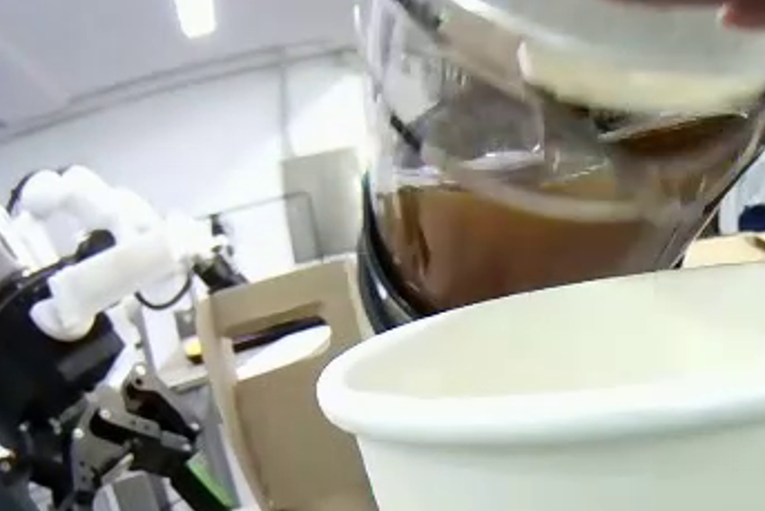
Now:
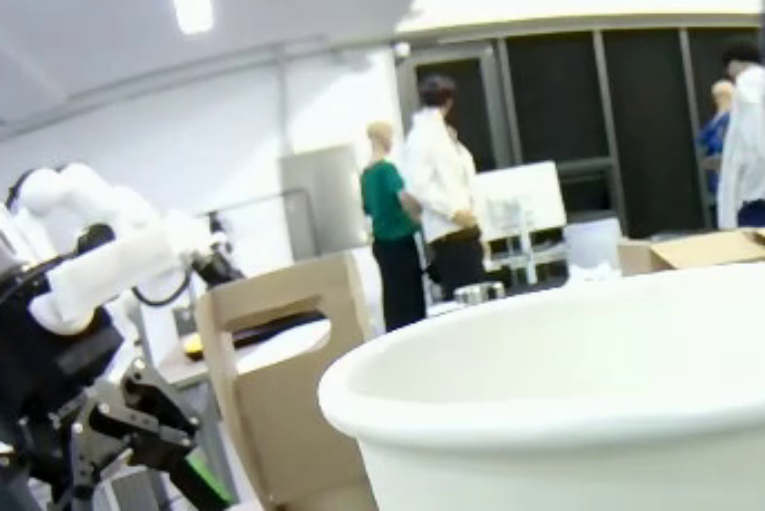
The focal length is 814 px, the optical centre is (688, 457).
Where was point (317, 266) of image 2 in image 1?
[318, 271]
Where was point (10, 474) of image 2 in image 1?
[10, 478]
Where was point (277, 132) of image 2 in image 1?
[279, 135]
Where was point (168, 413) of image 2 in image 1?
[169, 419]
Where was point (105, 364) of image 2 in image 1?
[107, 369]
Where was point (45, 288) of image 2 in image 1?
[46, 294]
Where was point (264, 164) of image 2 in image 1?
[265, 166]
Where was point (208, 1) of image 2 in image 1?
[210, 3]
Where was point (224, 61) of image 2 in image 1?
[225, 64]
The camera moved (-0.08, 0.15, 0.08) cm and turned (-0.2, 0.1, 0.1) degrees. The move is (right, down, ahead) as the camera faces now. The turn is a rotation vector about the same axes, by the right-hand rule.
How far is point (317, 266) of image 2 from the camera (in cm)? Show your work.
Same point in image 1: (318, 271)
Lens distortion: too large to triangulate
Depth ≈ 44.2 cm
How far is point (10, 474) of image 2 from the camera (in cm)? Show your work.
Same point in image 1: (10, 478)
Lens distortion: too large to triangulate
Depth ≈ 29.5 cm
